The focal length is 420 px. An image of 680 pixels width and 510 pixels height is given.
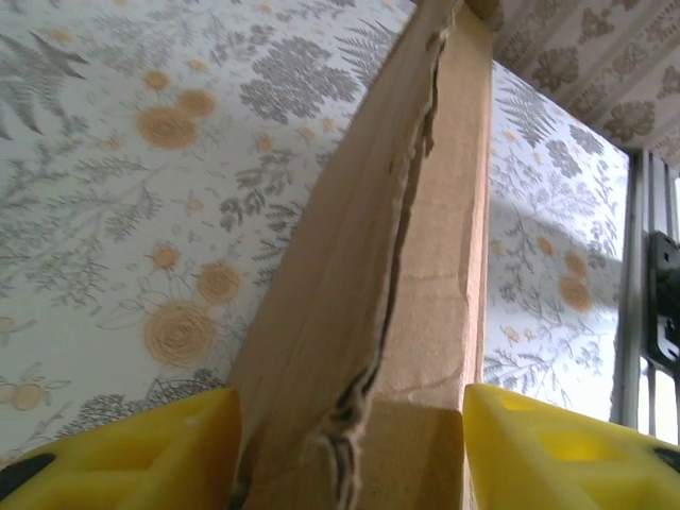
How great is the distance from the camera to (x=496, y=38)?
0.65m

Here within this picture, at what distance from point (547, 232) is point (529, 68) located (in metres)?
0.35

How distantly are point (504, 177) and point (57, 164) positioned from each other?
41.8cm

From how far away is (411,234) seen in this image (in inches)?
4.72

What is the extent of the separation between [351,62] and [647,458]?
48.7cm

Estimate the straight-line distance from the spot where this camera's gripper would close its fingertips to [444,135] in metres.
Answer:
0.11

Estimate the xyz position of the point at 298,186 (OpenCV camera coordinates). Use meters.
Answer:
(-0.038, -0.058, 0.345)

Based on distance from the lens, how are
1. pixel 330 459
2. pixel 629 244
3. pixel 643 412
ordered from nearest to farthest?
pixel 330 459
pixel 643 412
pixel 629 244

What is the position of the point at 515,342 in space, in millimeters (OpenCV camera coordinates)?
(143, 72, 343)

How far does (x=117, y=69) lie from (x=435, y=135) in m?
0.31

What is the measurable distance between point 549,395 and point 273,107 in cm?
34.4

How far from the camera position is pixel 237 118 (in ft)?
1.19

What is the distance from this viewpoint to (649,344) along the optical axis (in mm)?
401

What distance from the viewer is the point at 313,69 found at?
440 millimetres

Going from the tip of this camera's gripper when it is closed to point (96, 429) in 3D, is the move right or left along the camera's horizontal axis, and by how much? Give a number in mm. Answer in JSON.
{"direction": "left", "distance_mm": 45}

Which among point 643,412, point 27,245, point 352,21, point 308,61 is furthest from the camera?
point 352,21

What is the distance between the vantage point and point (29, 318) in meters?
0.22

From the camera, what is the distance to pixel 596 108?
64.7 centimetres

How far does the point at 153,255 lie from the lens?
0.881 ft

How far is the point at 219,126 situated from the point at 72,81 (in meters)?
0.11

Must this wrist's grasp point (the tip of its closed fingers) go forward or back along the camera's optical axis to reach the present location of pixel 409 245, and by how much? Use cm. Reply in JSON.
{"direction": "forward", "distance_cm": 2.3}

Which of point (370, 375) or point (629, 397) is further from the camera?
point (629, 397)

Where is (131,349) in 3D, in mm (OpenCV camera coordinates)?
(-121, 53, 235)

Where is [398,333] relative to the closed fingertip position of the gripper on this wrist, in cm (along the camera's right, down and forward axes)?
(1.2, -1.6, 0.6)

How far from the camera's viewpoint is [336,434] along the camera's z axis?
0.08m

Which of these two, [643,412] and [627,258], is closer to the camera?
[643,412]

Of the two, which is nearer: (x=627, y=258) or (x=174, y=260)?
(x=174, y=260)
